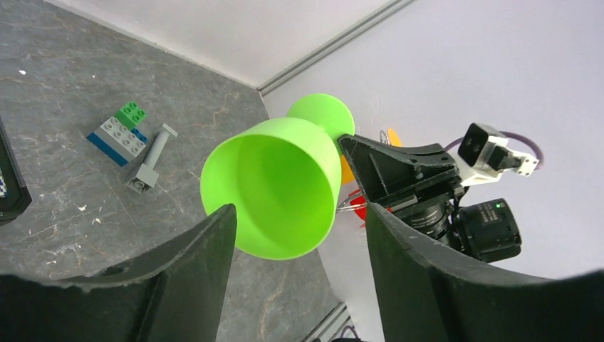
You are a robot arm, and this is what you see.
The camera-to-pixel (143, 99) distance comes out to 57.7 centimeters.
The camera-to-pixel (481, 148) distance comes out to 32.2 centimeters.
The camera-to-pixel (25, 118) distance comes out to 39.4 centimeters.
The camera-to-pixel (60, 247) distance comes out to 37.0 centimeters.
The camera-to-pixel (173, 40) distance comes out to 69.3 centimeters.
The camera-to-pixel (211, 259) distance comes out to 10.4 centimeters.
